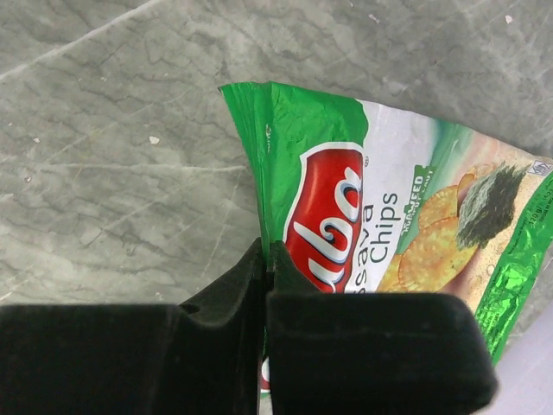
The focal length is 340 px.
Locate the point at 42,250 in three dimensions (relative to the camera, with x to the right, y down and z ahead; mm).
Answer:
(-116, 22, 162)

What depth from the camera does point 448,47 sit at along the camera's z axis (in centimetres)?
19.7

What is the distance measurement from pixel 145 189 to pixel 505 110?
0.772ft

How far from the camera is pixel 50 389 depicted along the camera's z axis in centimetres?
2.8

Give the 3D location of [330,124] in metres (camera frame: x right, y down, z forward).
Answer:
(0.023, -0.038, 0.162)

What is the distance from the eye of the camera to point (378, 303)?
1.30 inches

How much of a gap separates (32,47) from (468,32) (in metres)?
0.223

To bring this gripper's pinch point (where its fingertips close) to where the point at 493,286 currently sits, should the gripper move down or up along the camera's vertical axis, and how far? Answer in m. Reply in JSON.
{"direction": "down", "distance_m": 0.050}

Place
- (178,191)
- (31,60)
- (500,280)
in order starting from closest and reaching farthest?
(31,60), (178,191), (500,280)

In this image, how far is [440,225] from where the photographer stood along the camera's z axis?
232mm

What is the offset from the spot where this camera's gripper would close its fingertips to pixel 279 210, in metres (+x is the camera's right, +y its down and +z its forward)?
(0.001, -0.014, 0.008)

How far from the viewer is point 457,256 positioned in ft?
0.814

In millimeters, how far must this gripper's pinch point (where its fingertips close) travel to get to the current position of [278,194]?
23

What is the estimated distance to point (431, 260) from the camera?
239 millimetres

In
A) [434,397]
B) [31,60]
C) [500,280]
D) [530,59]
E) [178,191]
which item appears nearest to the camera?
[434,397]

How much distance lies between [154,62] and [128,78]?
0.013 metres

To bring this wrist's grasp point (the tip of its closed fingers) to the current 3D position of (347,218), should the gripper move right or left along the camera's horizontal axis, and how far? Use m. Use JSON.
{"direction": "right", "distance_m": 0.035}

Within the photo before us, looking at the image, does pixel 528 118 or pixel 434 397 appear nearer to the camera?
pixel 434 397

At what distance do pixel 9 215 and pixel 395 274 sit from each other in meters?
0.219

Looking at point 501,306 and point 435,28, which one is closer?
point 435,28

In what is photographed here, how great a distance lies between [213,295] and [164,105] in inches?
4.24

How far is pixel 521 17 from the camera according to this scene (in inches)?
8.14

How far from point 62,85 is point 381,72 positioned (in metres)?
0.157

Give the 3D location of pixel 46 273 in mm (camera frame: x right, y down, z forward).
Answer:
(-117, 34, 166)

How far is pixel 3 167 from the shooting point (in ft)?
0.475

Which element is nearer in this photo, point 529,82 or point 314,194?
point 314,194

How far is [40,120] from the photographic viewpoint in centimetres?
14.4
